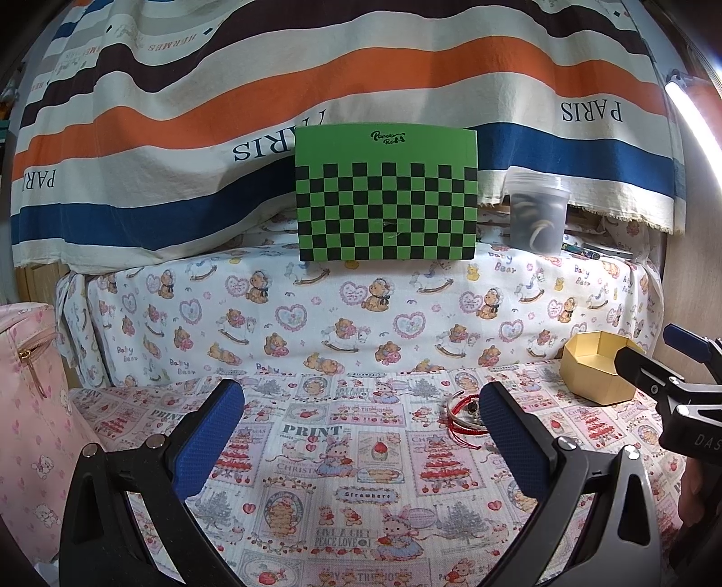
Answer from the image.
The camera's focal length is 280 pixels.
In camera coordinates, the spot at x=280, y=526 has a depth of 13.3 cm.
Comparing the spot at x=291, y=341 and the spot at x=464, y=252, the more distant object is the spot at x=291, y=341.
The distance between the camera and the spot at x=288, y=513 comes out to 14.4 cm.
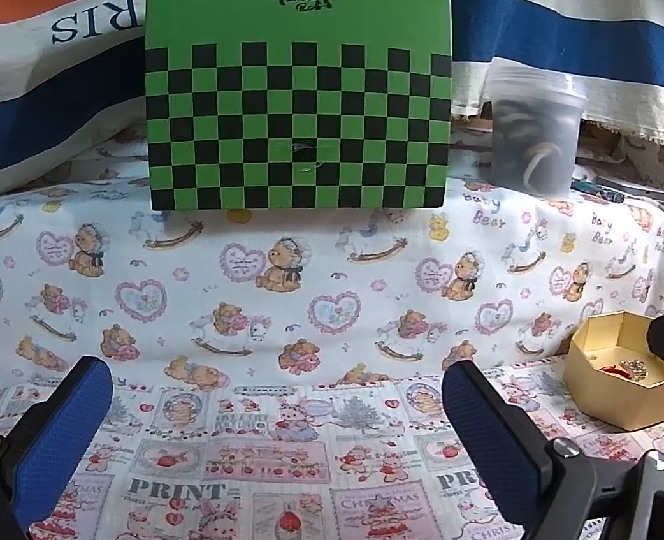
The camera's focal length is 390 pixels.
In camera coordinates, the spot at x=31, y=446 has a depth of 5.8 cm.
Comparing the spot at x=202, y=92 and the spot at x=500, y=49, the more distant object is the spot at x=500, y=49.
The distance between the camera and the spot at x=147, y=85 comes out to 17.3 cm.
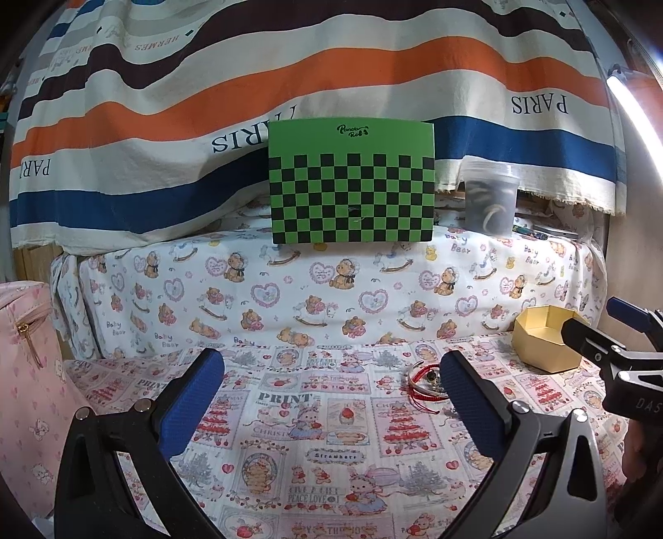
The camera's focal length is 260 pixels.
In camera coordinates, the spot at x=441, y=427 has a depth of 18.2 cm.
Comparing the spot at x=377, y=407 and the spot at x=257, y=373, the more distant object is the spot at x=257, y=373.
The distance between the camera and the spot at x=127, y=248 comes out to 29.5 cm.
